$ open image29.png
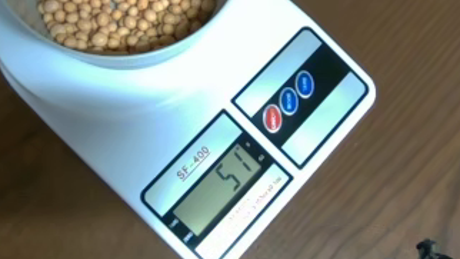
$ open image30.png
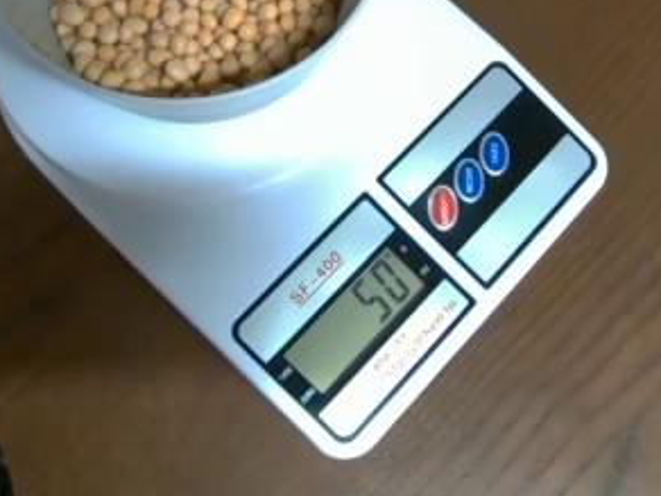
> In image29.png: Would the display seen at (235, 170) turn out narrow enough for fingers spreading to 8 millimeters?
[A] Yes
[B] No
B
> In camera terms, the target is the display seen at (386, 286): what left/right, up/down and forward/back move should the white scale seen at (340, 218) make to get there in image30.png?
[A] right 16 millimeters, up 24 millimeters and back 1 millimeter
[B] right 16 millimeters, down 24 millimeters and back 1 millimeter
B
